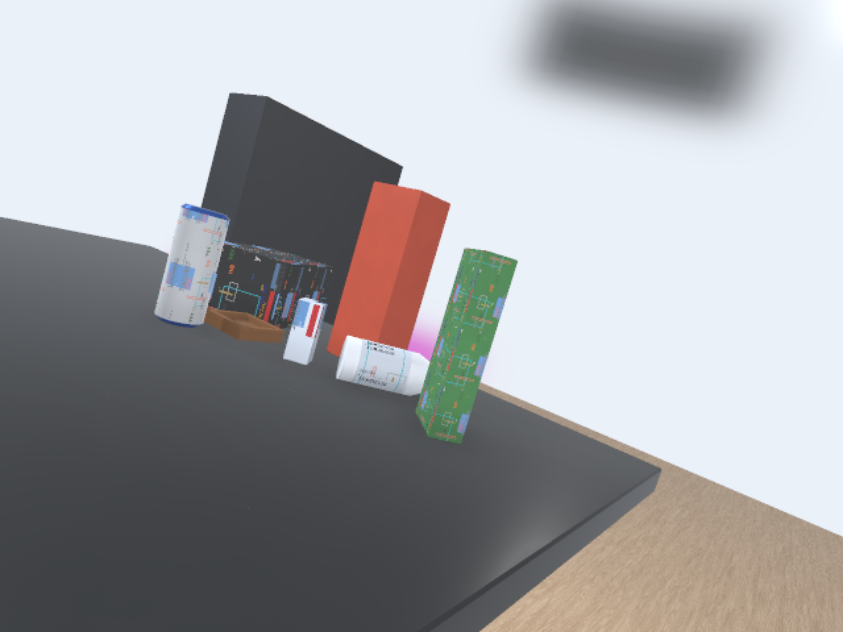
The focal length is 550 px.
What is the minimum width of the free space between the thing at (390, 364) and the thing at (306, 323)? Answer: ~32 mm.
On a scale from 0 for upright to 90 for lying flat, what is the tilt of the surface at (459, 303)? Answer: ~0 degrees.
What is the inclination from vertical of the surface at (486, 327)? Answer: ~0 degrees.
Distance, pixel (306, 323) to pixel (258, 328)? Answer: ~81 mm.
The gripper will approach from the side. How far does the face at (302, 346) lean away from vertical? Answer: ~1 degree.
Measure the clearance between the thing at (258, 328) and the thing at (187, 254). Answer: ~14 mm.
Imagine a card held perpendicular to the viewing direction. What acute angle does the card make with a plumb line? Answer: ~6 degrees.
